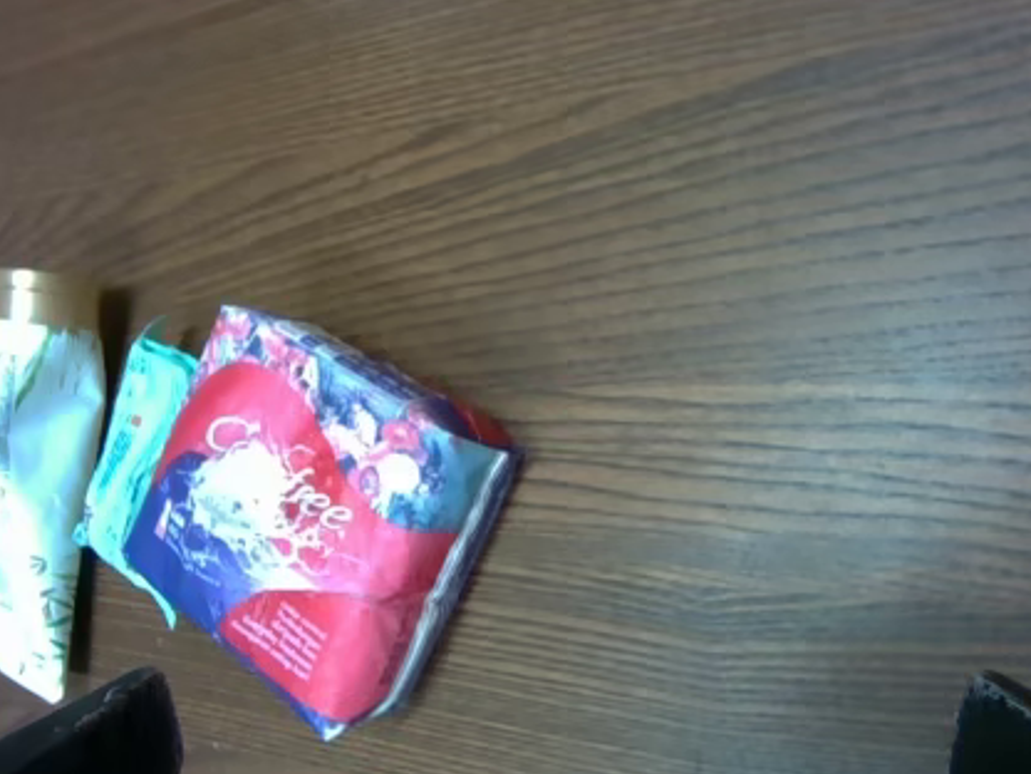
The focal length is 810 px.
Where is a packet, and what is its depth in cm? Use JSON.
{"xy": [333, 477], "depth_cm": 28.5}
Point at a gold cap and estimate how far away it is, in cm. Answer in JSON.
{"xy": [48, 298], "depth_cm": 38.6}
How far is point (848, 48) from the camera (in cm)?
28.9
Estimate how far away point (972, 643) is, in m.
0.252
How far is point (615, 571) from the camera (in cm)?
30.2
